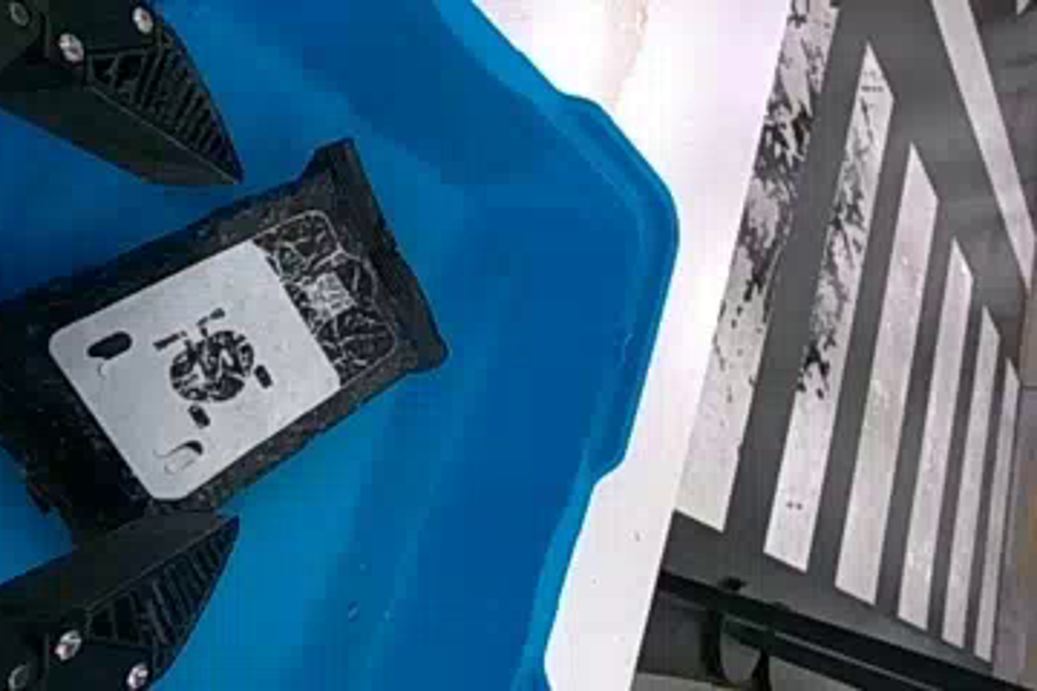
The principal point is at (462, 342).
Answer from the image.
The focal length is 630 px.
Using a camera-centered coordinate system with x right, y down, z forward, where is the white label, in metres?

[-0.078, 0.007, 0.181]

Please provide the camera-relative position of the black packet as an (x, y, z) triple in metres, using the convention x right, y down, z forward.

[-0.049, -0.040, 0.209]

